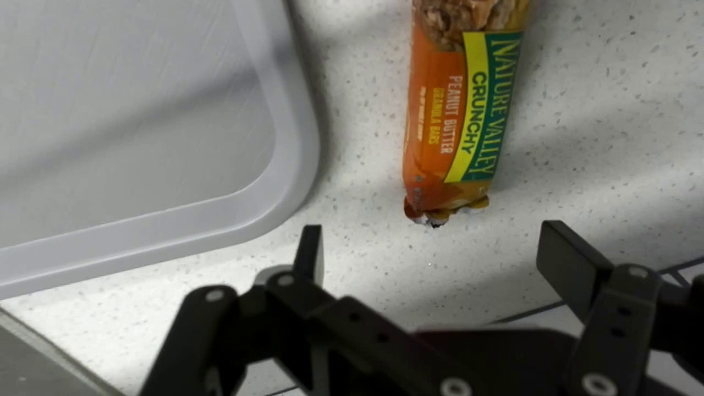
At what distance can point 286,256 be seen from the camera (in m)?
0.234

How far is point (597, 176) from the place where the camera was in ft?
0.735

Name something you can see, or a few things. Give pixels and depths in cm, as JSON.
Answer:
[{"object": "orange bar", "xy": [462, 119], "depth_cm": 16.5}]

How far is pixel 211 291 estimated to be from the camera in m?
0.108

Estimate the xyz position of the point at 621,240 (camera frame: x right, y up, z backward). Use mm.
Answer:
(169, -30, -255)

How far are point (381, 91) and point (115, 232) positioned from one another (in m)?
0.149

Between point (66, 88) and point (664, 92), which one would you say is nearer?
point (66, 88)

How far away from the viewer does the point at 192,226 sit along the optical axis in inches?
7.89

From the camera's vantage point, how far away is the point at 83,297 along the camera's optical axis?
23.7cm

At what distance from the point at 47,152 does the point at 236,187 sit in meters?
0.081

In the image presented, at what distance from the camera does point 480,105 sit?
0.530 ft

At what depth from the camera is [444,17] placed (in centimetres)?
14.4

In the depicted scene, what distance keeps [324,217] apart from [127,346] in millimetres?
167

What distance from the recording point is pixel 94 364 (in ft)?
0.898

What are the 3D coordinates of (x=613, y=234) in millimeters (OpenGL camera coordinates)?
(162, -26, -252)

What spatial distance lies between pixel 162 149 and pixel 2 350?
0.634ft

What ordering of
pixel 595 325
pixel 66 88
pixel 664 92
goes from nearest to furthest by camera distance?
pixel 595 325
pixel 66 88
pixel 664 92

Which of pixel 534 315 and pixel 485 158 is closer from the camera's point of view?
pixel 485 158
